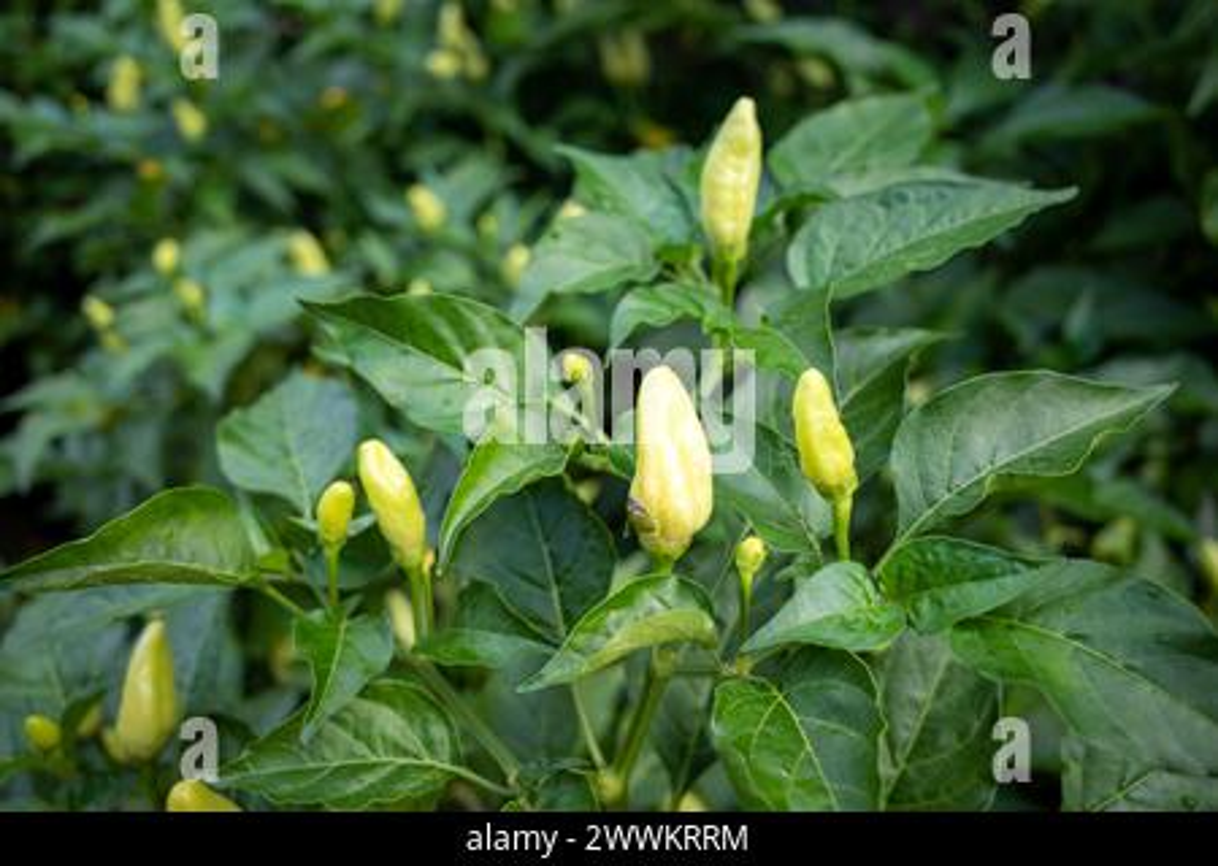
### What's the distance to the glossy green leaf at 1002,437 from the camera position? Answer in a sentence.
It's 40.2 cm away.

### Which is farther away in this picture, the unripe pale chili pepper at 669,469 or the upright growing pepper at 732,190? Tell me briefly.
Farther: the upright growing pepper

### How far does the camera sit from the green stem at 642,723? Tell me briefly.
Roughly 42.4 cm.

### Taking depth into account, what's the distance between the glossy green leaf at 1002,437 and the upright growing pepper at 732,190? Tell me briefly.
roughly 8.7 cm

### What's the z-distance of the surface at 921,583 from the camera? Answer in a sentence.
It's about 39.3 cm away.

